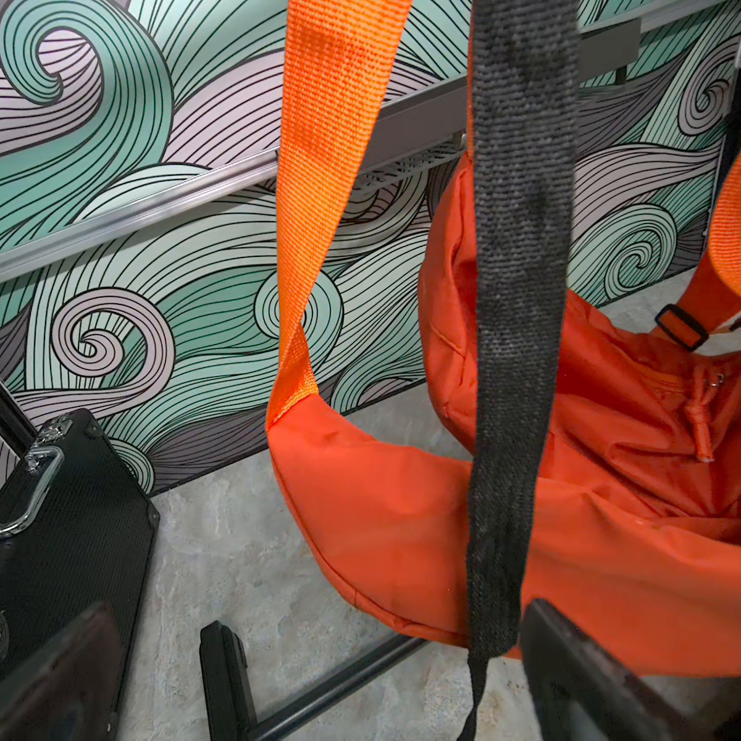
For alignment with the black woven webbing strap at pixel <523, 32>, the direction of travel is right.
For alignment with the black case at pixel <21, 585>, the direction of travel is left.
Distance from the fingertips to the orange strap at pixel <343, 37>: 0.14 metres.
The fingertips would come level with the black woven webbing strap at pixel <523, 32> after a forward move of 0.05 metres.
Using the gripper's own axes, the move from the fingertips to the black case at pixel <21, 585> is 0.25 metres left, 0.21 metres down and 0.18 metres forward.
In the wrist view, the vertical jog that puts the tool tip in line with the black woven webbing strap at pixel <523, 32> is 0.11 metres up.
